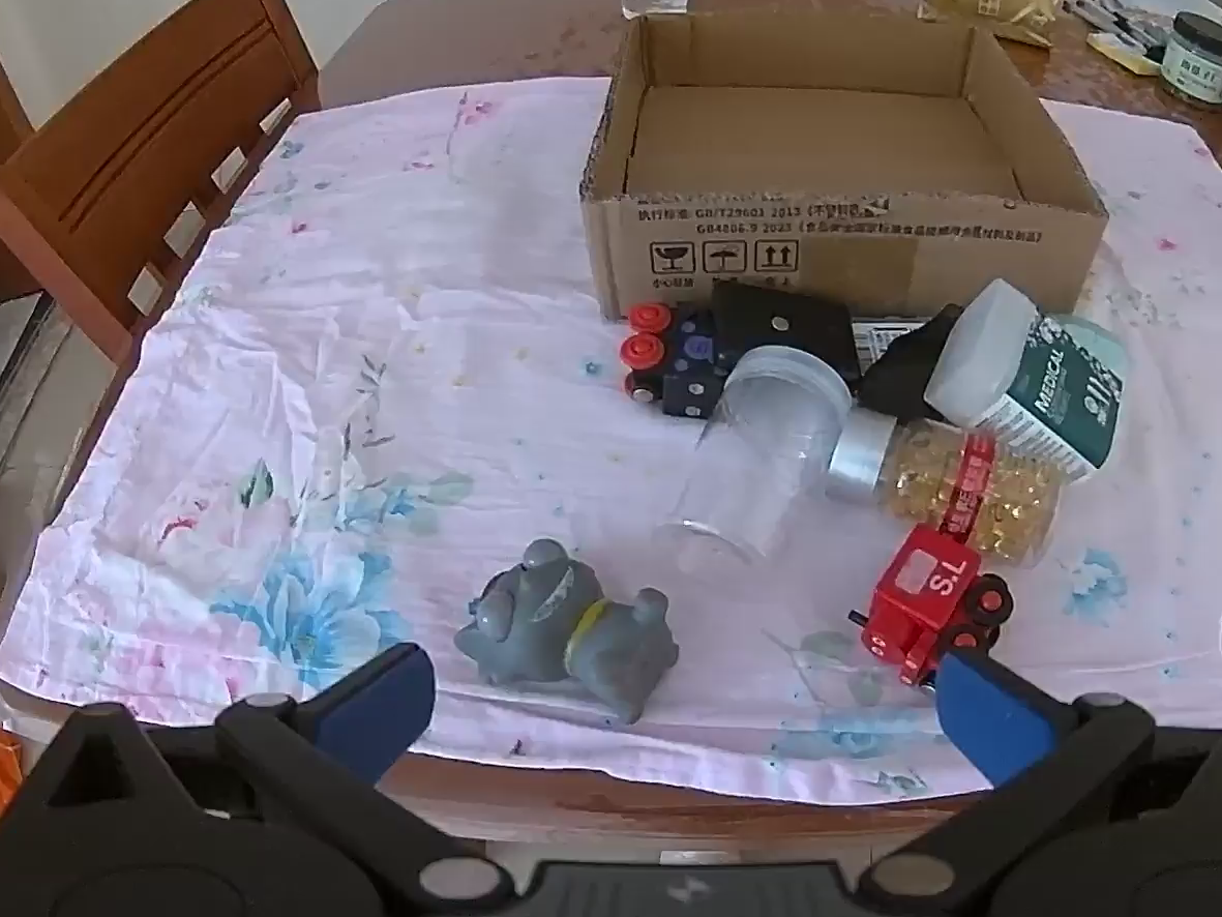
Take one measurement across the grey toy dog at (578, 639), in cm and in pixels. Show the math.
Actual size ≈ 6.9 cm
Edges: (482, 593), (659, 679)
Apparent size = √((659 - 482)² + (679 - 593)²) = 197 px
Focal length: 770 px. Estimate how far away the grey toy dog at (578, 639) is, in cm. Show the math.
Distance from the camera = focal length × actual size / apparent size = 770 × 6.9 / 197 = 27.0 cm
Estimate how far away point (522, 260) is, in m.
0.411
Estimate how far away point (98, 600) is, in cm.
29.4
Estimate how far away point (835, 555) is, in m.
0.306
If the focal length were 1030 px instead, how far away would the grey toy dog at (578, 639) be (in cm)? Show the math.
Distance from the camera = focal length × actual size / apparent size = 1030 × 6.9 / 197 = 36.1 cm
